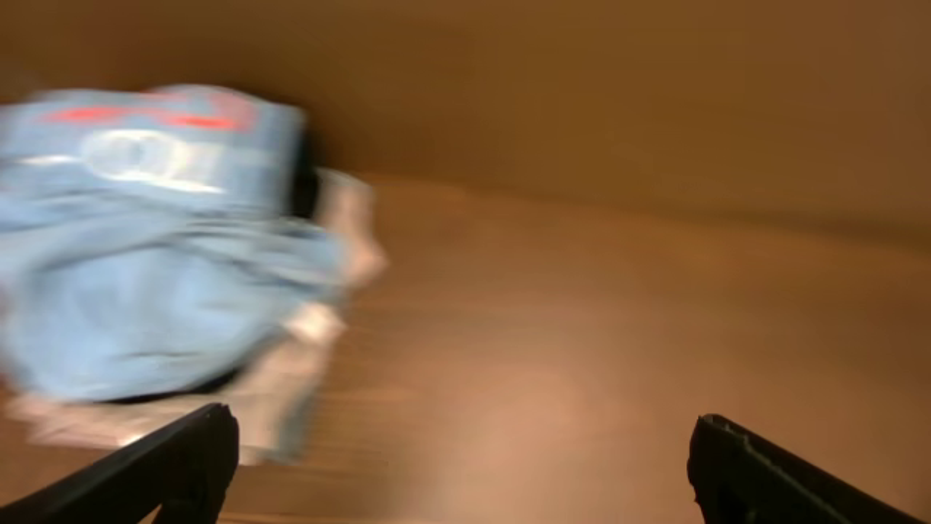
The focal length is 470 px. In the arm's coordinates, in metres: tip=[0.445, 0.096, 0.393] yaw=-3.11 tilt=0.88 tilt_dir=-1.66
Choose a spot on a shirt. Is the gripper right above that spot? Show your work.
Shirt: at (138, 239)
Where the gripper would land: (401, 464)
Offset right in the image ≈ -0.222 m
Offset up in the image ≈ 0.159 m
Image right, in the arm's axes = (cos(yaw), sin(yaw)) = (cos(-3.11), sin(-3.11)) = (-1.000, -0.032)
Image up, in the arm's axes = (-sin(yaw), cos(yaw)) = (0.032, -1.000)
Move = offset right × image right + offset up × image up = -0.222 × (-1.000, -0.032) + 0.159 × (0.032, -1.000) = (0.227, -0.152) m
Goal = tip + move = (0.445, 0.096) + (0.227, -0.152) = (0.672, -0.056) m
Length of the move = √(0.227² + (-0.152)²) = 0.273 m
Lined up (within 0.02 m)? 0.273 ≥ 0.02, so no
